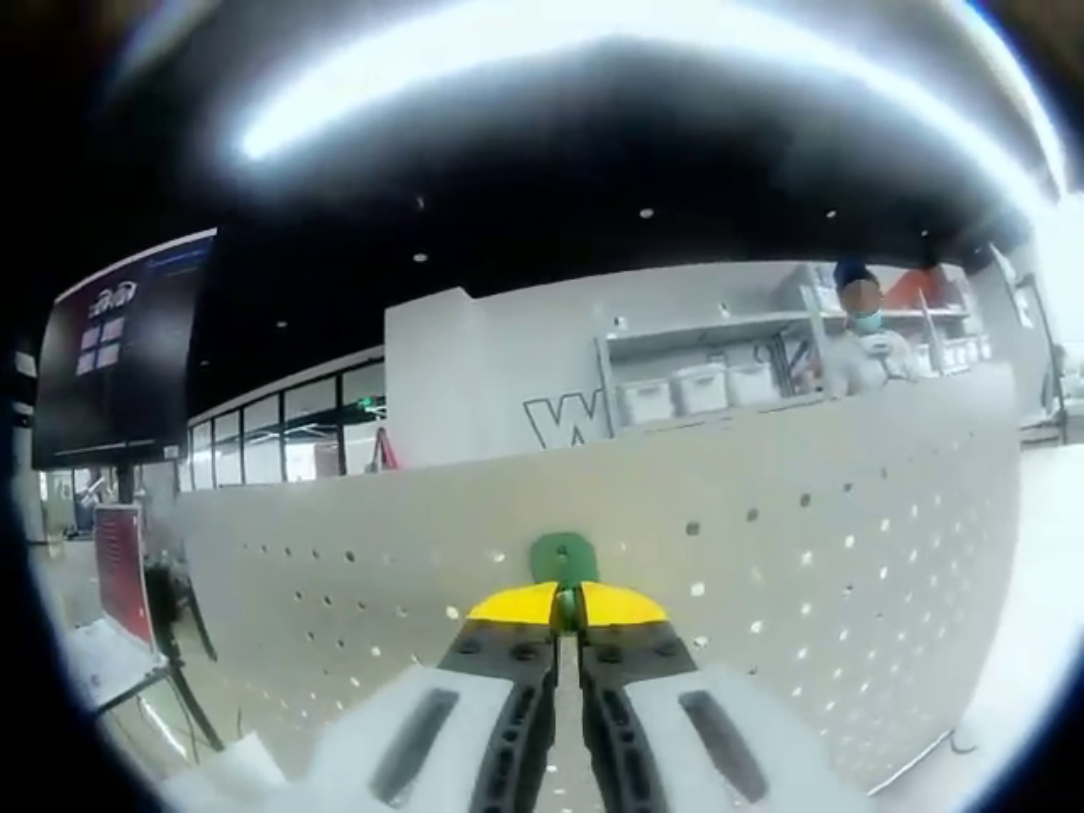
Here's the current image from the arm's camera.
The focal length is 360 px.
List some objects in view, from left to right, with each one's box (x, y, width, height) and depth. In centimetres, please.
1. metal shelf: [606, 308, 363, 53]; 214.9 cm
2. white storage bin: [618, 379, 58, 46]; 204.2 cm
3. white storage bin: [671, 362, 57, 53]; 198.8 cm
4. white storage bin: [727, 364, 54, 41]; 200.6 cm

